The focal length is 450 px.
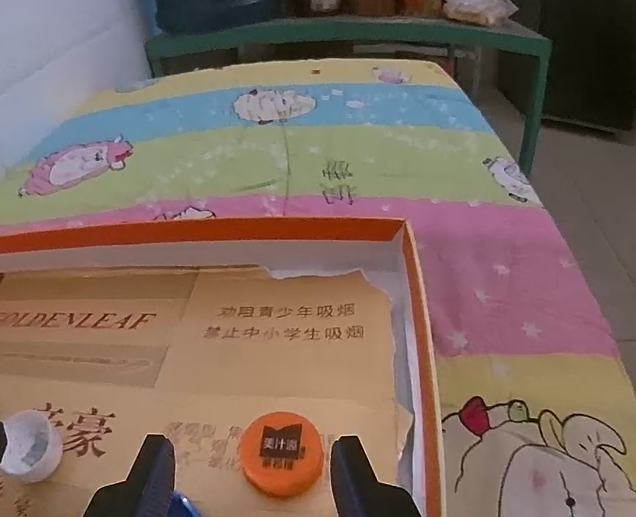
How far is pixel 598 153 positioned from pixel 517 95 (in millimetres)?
462

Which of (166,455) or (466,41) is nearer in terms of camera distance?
(166,455)

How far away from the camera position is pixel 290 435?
0.151 m

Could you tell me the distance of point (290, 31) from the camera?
795mm

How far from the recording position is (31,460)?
0.145 metres

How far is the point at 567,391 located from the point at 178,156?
33.5 cm

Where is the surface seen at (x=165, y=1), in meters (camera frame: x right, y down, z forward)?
(-0.291, -0.550, 0.802)

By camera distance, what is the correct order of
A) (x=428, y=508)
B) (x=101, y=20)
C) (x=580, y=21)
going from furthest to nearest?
(x=580, y=21) → (x=101, y=20) → (x=428, y=508)

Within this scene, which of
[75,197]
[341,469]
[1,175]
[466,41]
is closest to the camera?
[341,469]

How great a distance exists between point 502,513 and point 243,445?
102mm

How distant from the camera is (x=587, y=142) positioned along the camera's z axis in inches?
65.33

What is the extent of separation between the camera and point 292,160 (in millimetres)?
348

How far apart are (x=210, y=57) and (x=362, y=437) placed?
0.993 meters

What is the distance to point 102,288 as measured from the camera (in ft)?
0.785

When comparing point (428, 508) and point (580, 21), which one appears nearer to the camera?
point (428, 508)

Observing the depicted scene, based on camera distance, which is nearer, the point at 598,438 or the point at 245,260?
the point at 598,438

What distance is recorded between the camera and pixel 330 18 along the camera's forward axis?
0.815 meters

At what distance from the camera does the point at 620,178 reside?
1.438 metres

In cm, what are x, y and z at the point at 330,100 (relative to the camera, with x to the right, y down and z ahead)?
(1.6, -16.5, 45.5)

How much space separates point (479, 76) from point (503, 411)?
2088 mm

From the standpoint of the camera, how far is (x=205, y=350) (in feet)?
0.650

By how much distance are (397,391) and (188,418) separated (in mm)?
86

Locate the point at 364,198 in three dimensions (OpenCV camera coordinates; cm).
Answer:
(3.1, -4.0, 30.3)
